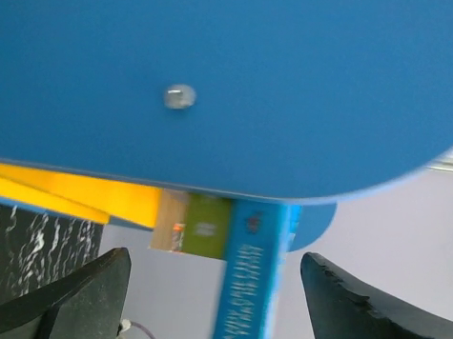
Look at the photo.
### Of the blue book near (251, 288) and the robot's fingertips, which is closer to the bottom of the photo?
the blue book near (251, 288)

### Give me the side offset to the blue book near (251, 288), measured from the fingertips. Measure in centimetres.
1.6cm to the right

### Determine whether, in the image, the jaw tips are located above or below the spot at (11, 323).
above

